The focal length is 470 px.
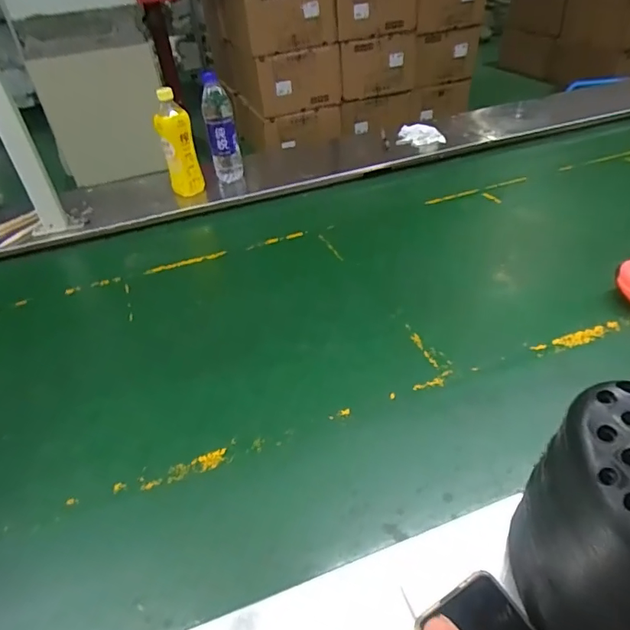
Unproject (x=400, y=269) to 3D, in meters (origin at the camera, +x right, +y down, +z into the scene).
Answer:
(0.145, -0.078, 0.807)

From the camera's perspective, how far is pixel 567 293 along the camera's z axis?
2.429ft

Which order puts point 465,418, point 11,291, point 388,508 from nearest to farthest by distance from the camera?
point 388,508
point 465,418
point 11,291

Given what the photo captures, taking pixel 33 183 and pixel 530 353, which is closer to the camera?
pixel 530 353

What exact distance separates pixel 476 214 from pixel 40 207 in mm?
893

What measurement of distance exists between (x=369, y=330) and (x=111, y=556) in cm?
42.1

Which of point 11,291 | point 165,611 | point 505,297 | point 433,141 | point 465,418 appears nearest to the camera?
point 165,611

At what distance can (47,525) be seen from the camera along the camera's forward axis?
490mm

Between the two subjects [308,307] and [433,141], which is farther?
[433,141]

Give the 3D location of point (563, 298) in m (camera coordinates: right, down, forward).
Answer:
(0.384, -0.025, 0.732)

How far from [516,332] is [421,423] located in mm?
227

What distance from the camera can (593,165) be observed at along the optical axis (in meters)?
1.147

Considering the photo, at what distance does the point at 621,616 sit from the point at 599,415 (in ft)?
0.379

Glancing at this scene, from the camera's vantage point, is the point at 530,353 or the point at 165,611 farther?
the point at 530,353

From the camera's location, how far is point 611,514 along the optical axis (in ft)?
0.849

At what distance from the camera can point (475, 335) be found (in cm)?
67.3

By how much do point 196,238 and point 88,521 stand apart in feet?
2.207

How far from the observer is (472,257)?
0.839 m

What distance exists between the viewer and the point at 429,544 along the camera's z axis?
0.411 metres

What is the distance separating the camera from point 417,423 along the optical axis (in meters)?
0.554

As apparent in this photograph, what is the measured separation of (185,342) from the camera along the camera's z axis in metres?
0.701

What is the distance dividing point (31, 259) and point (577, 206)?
1.122 meters

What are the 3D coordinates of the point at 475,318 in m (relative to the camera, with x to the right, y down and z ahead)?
(0.241, 0.005, 0.707)
